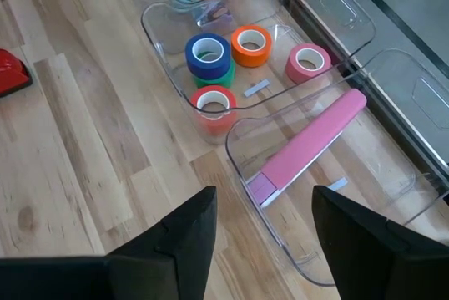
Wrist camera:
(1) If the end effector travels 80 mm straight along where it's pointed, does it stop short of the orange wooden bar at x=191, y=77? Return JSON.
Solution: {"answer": null}
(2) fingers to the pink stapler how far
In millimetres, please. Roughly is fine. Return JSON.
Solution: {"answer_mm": 203}
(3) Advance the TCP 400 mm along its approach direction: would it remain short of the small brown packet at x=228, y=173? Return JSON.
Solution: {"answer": null}
